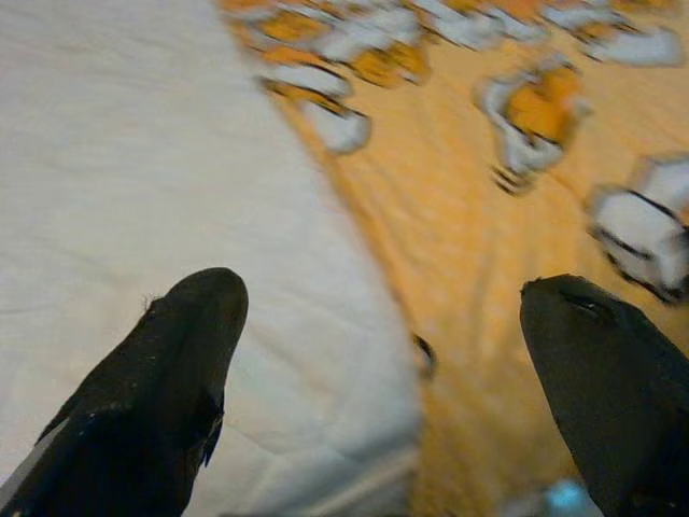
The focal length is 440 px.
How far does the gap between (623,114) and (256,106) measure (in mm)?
415

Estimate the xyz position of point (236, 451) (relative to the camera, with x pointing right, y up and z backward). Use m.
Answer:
(-0.075, -0.127, -0.293)

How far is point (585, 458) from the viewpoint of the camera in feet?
0.253

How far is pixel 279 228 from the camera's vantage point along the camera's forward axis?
389 mm

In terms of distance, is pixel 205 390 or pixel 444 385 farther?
pixel 444 385

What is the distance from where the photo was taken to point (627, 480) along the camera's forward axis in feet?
0.218

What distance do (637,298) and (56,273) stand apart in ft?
1.598

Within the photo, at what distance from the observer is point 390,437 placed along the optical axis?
340mm

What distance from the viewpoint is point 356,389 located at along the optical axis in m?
0.326

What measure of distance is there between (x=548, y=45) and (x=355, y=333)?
51.3 centimetres

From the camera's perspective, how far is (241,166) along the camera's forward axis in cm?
44.3

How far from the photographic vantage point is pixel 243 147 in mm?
465

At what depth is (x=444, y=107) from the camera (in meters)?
0.493

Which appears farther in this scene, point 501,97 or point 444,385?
point 501,97

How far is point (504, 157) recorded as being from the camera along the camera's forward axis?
0.431 m

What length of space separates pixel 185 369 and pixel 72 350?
0.981ft

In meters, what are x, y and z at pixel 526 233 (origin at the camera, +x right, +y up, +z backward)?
(0.151, 0.024, -0.375)

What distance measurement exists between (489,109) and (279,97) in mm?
241

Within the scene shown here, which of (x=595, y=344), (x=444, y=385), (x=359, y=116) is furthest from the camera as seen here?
(x=359, y=116)

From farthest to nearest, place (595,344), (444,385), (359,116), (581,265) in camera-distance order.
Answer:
(359,116) → (581,265) → (444,385) → (595,344)

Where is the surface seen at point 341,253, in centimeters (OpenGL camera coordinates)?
(-0.6, 0.6, -37.5)

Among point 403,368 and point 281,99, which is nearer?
point 403,368
